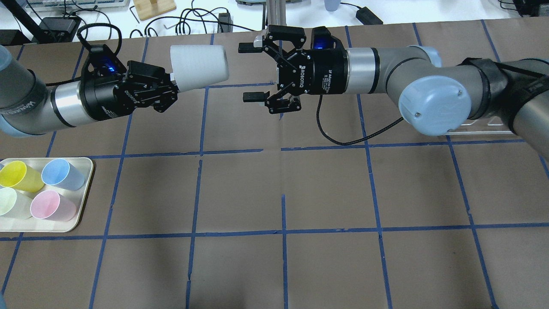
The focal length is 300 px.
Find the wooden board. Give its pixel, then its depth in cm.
(146, 9), 126.2 cm
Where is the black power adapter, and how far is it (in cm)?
(367, 17), 115.3 cm
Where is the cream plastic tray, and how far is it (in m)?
(85, 165), 0.896 m
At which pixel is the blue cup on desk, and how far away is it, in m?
(331, 5), 1.187 m
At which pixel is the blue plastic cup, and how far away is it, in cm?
(58, 172), 84.9 cm
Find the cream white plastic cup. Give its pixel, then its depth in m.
(16, 203), 0.784 m
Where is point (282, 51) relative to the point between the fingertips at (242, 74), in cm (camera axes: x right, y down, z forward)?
6.8, -3.3, -1.3
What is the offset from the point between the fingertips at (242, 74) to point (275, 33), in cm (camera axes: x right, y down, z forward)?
5.6, -4.5, -5.9
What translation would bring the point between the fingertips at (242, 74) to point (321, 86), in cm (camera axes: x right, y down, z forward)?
13.0, 2.5, -2.0
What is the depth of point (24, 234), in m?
0.81
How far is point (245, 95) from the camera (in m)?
0.54
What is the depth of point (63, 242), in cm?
80.3
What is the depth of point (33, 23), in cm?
121.1
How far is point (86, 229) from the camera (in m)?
0.82
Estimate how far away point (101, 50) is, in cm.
52.6
